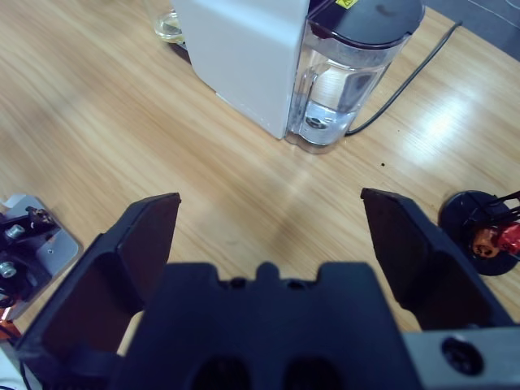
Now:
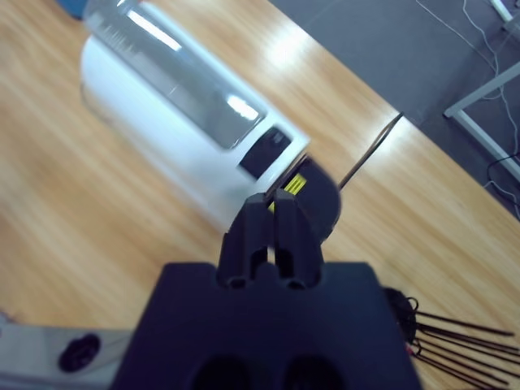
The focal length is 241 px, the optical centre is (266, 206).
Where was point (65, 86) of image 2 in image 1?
[117, 13]
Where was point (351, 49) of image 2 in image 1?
hidden
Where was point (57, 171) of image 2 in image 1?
[106, 78]
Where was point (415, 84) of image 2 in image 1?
hidden
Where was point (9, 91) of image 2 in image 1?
[67, 21]
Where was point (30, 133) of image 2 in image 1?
[84, 50]
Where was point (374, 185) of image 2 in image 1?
[442, 86]
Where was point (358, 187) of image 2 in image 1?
[424, 88]
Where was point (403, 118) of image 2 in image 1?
[463, 26]
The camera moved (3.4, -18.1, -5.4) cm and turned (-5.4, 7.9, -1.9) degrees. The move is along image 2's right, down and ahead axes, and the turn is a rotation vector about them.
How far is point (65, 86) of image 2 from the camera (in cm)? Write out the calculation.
Match in image 1: (117, 13)
Lens distortion: small
With the camera's turn undone = (117, 13) rotated by (5.4, -7.9, 1.9) degrees = (57, -59)
Shift in y = -59 - 86 = -145 px
Pixels from centre = -59 - 206 = -265 px
Depth = (focal length * move down - pixels from centre * move ahead) / shift = (241 * (-18.1) - (-265) * (-5.4)) / (-145) = (-4362.1 - 1431) / (-145) = -5793.1 / (-145) = 40.0 cm
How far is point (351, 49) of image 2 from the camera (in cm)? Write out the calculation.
Match in image 1: hidden, so can't triangulate
Depth ~ 149.9 cm
